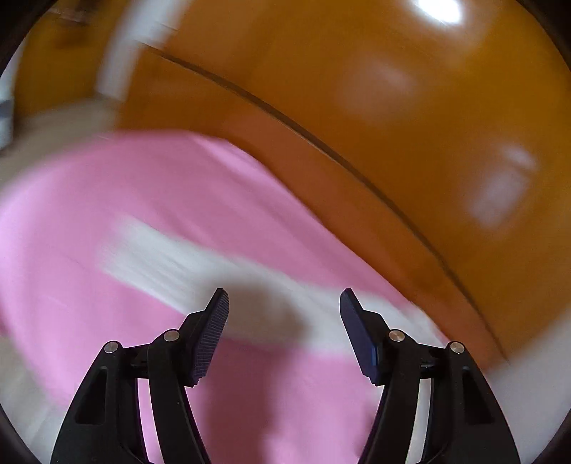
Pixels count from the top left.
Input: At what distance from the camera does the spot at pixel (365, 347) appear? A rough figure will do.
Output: 0.08 m
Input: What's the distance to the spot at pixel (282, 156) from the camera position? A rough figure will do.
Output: 0.51 m
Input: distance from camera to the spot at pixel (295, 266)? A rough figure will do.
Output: 0.36 m
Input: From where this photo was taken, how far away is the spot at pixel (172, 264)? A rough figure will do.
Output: 0.22 m
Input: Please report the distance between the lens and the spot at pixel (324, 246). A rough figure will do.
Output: 0.47 m
